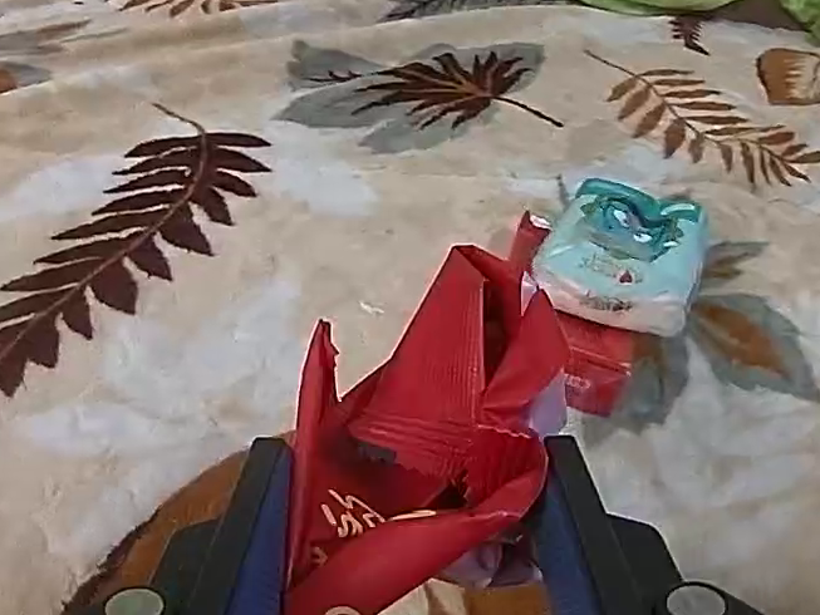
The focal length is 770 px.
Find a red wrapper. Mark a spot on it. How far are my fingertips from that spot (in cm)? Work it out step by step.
Where the fingertips would meet: at (414, 461), depth ~ 13.1 cm
Red wrapper: at (415, 467), depth ~ 11.4 cm
Ahead = object depth - fingertip depth = 11.4 - 13.1 = -1.7 cm
Right of the fingertips ~ 0.0 cm
Down from the fingertips ~ -0.4 cm
Distance = sqrt(ahead**2 + right**2 + down**2) = sqrt((-1.7)**2 + 0.0**2 + (-0.4)**2) = 1.7 cm
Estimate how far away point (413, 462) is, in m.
0.114
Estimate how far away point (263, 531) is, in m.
0.097
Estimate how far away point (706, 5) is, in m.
0.624
